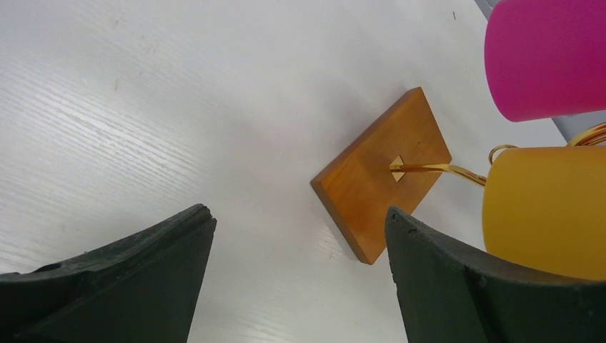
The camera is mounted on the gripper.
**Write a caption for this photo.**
A gripper reaches toward a brown block with cords at its center, beside bright magenta and yellow objects.

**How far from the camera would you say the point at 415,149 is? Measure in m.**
about 0.401 m

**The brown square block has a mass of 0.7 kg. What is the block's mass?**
The brown square block has a mass of 0.7 kg.

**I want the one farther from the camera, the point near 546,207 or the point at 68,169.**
the point at 68,169

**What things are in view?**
A brown square block with a hole, tan cords, a magenta object, a yellow object and two black gripper fingers are in view.

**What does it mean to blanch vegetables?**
Boil briefly, then chill in ice water

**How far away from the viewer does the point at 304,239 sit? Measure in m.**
about 0.324 m

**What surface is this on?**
It is on a plain, pale whitish-grey surface.

